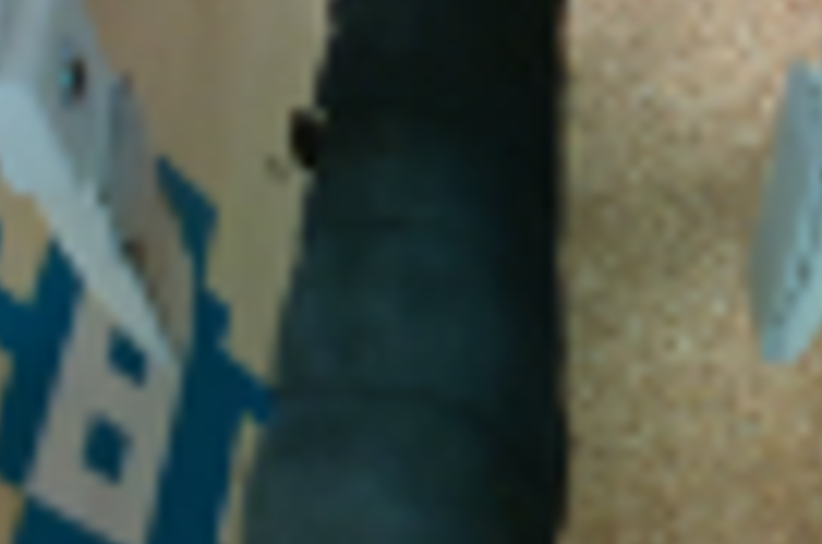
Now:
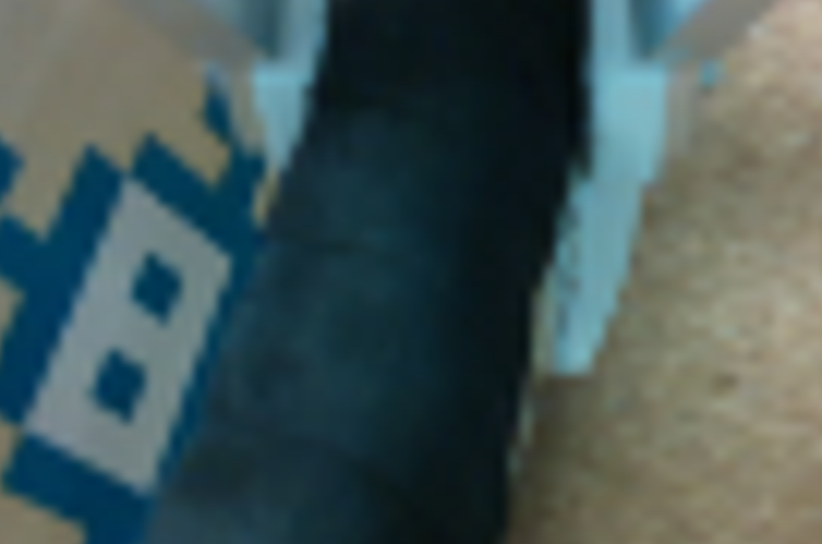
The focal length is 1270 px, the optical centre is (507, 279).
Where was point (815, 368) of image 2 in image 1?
hidden
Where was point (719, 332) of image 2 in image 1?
hidden
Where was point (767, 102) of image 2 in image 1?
hidden
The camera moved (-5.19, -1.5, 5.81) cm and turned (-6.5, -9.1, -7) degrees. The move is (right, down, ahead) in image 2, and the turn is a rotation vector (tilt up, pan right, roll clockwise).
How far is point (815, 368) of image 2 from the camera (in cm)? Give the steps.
Match in image 1: hidden, so can't triangulate
Estimated depth ≈ 26.4 cm
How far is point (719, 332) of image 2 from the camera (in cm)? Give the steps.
Match in image 1: hidden, so can't triangulate
Estimated depth ≈ 27.7 cm
